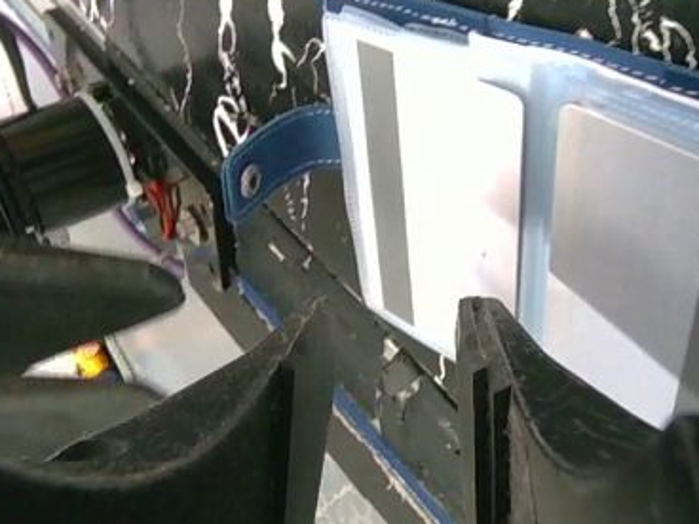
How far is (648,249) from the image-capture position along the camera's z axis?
132 mm

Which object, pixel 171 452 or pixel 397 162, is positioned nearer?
pixel 171 452

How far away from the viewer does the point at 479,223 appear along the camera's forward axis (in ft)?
0.55

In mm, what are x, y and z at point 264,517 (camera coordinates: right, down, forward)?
(-9, 27, 80)

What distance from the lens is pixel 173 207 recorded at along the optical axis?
0.39 m

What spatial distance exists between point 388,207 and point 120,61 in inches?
9.71

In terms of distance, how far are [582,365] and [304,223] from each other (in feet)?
0.46

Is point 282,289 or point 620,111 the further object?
point 282,289

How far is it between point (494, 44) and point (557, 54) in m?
0.01

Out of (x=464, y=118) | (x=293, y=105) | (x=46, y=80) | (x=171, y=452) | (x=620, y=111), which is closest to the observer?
(x=171, y=452)

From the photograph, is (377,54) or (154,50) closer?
(377,54)

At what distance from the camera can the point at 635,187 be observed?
0.13m

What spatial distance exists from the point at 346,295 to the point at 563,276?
5.37 inches

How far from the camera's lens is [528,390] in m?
0.09

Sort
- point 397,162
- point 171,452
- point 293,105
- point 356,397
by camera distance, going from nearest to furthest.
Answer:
point 171,452, point 397,162, point 293,105, point 356,397

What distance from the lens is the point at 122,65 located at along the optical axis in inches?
15.29

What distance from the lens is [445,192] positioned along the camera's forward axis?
6.83 inches

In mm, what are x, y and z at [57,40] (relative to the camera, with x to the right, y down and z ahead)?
(-166, -127, 442)

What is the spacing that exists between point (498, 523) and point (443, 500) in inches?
8.60

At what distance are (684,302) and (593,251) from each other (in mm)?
21

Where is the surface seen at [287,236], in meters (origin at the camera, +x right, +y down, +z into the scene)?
(-0.024, -0.010, 0.304)

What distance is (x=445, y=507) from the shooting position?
0.953 feet

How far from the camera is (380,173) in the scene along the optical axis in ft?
0.63
